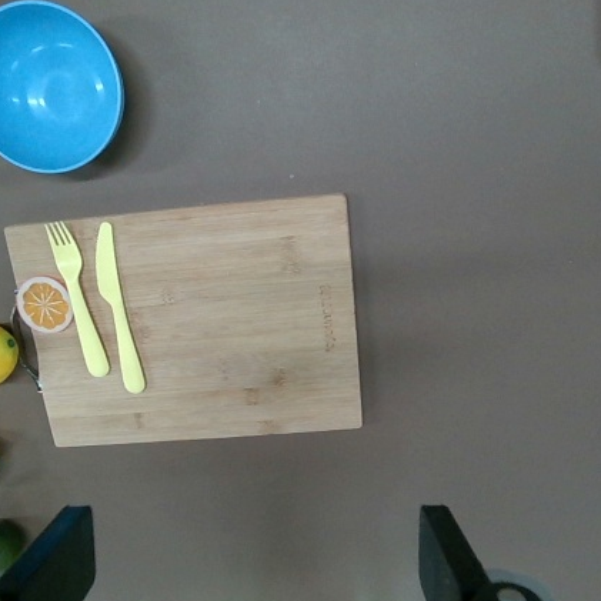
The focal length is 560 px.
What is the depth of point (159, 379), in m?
0.57
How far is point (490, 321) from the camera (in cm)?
54.7
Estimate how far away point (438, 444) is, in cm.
58.5
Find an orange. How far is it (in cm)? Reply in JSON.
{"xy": [42, 299], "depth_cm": 54.5}
